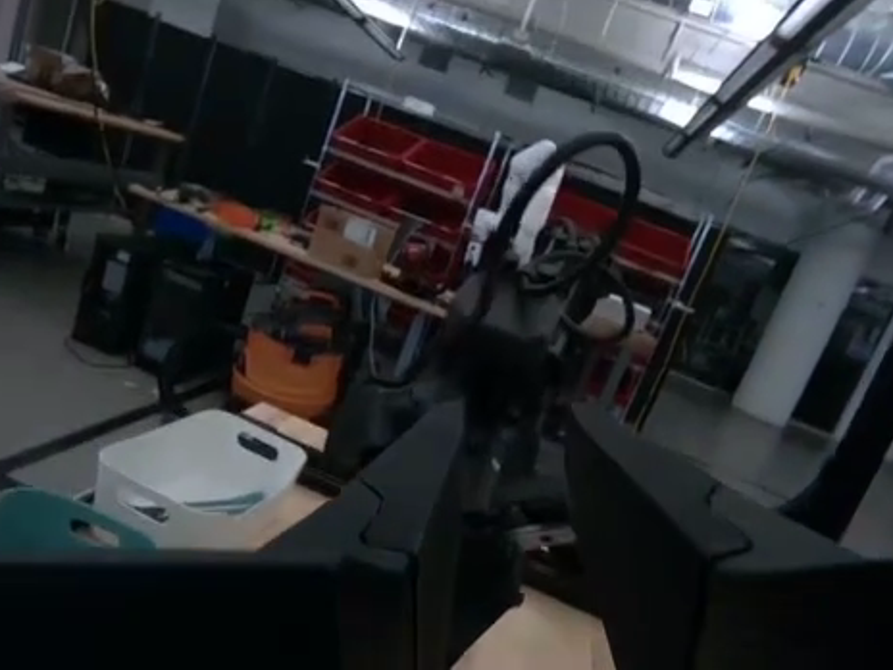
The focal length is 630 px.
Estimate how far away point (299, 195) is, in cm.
439.8
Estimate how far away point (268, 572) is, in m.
0.034
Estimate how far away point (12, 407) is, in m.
2.265
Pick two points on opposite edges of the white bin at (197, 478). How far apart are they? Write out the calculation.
True span ≈ 16.3 cm
Edge pixels: (122, 442), (268, 516)
Apparent span = √((268 − 122)² + (516 − 442)²) = 164 px
